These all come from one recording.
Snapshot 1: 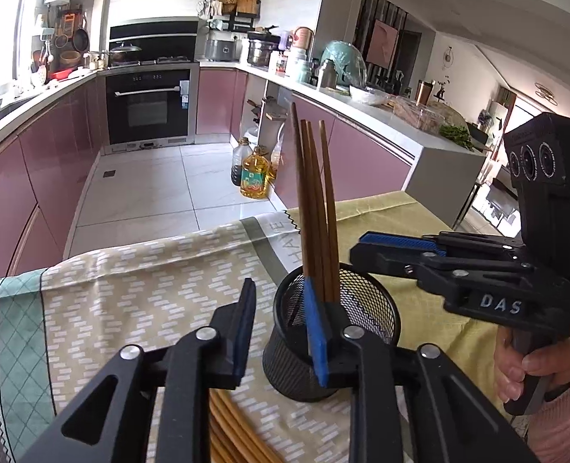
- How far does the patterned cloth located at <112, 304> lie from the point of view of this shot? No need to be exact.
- It's roughly 0.21 metres from the lens.
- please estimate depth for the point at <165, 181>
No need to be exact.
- About 1.67 metres from the camera.
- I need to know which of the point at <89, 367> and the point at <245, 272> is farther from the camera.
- The point at <245, 272> is further away.
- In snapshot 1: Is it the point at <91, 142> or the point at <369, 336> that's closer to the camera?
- Closer: the point at <369, 336>
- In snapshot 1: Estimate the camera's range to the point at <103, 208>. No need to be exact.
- The depth is 1.33 metres.
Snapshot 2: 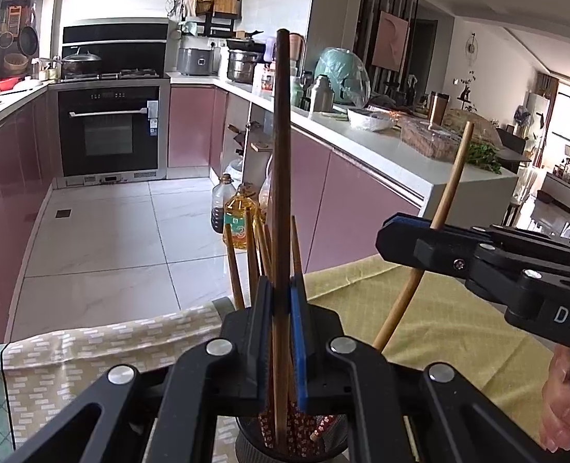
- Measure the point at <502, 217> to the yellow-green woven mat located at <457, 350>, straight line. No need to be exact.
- 0.90 metres
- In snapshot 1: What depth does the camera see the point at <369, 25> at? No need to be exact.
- Around 2.43 metres.
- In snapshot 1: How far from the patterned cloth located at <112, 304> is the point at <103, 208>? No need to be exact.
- Roughly 1.51 metres in a straight line.
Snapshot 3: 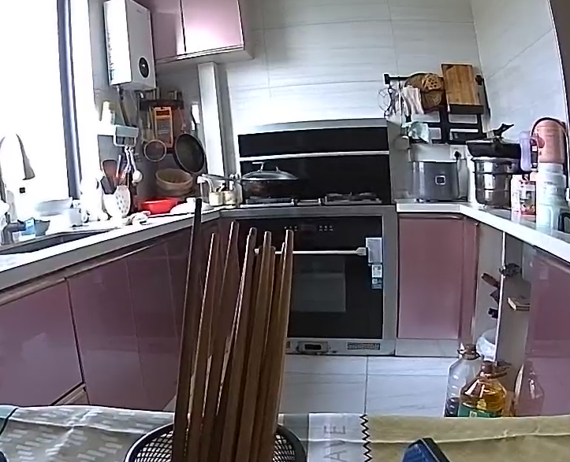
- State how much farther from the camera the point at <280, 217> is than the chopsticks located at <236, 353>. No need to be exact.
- It's 2.22 metres deeper.
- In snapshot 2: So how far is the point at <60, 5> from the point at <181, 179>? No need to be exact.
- ~1.86 metres
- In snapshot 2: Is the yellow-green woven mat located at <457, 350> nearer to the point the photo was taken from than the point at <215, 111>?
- Yes.
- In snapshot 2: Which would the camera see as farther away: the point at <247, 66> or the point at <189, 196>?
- The point at <189, 196> is more distant.
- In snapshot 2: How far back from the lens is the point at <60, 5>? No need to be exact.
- Around 1.57 metres.
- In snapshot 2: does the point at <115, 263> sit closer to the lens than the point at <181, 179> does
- Yes.
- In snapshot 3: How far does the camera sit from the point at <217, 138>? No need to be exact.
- It's 2.97 metres away.
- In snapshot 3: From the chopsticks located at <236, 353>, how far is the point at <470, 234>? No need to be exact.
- It's about 2.16 metres.
